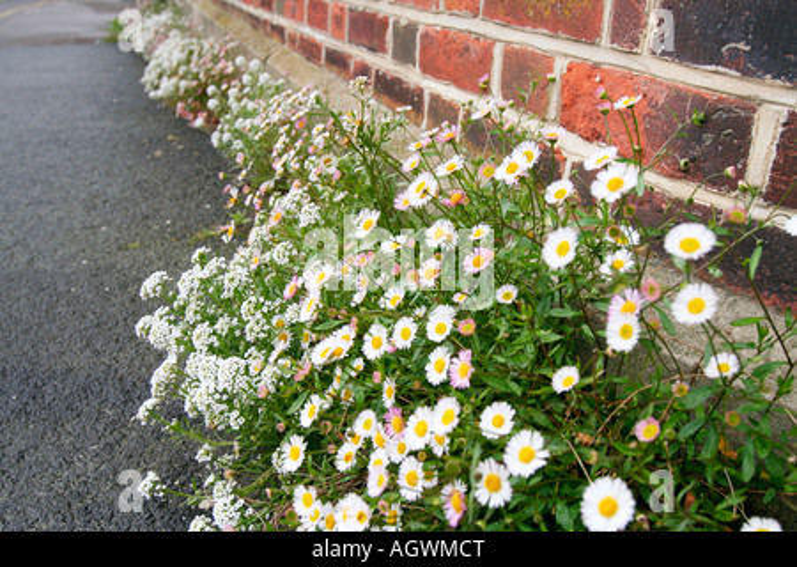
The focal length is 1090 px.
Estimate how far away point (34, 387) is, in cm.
122.5
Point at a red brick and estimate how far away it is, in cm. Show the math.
Location: (661, 121)
Edges: (562, 89), (748, 149)
Apparent size = sqrt((748 - 562)^2 + (149 - 89)^2) = 195 px
True size: about 17.0 cm
Depth = focal length * true size / apparent size = 1090 * 17.0 / 195 = 95.0 cm
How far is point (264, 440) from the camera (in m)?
1.067
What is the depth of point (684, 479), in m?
0.858
